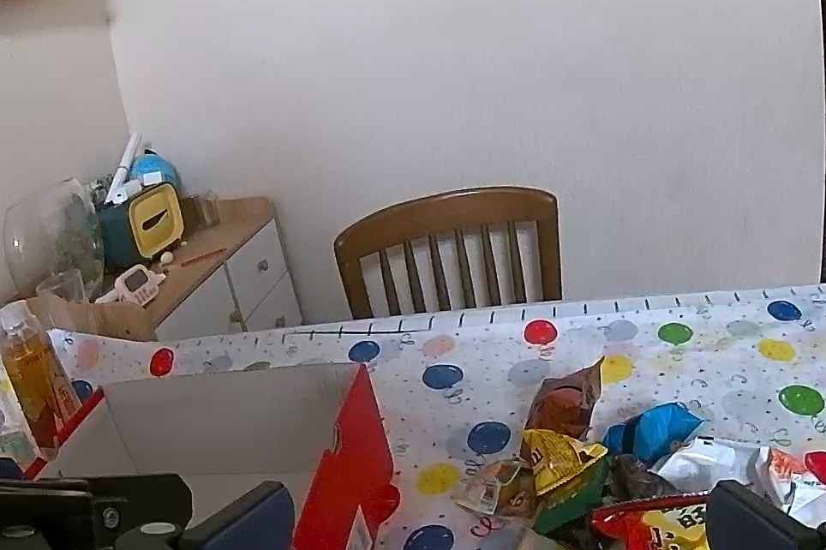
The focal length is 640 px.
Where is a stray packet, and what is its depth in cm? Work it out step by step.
Pixel: (561, 406)
Edge pixels: (539, 388), (596, 400)
Size in pixels = sqrt((596 - 539)**2 + (400 - 388)**2) = 58 px
Physical size ~ 4.7 cm
Distance = focal length * physical size / size in pixels = 640 * 4.7 / 58 = 51.9 cm
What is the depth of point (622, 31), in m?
1.189
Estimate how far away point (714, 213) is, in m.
1.357
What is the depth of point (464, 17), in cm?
118.7
